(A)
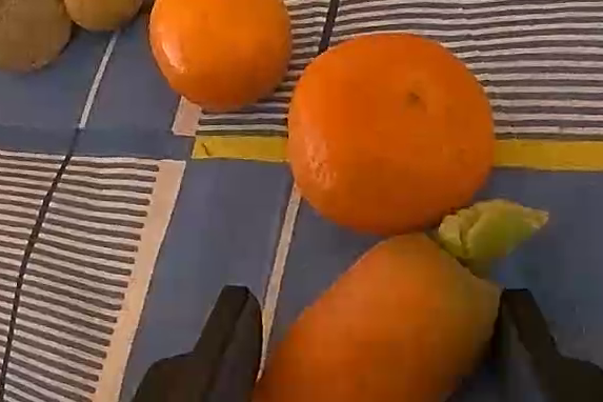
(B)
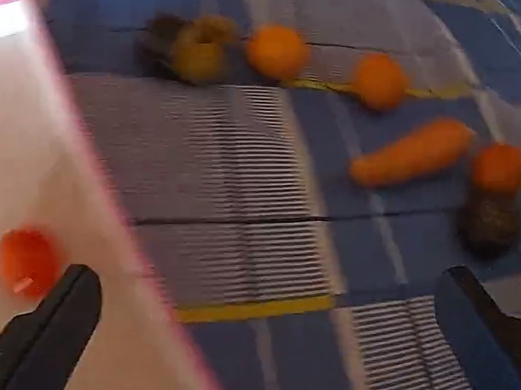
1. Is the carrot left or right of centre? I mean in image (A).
Right
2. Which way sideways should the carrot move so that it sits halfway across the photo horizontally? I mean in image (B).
Left
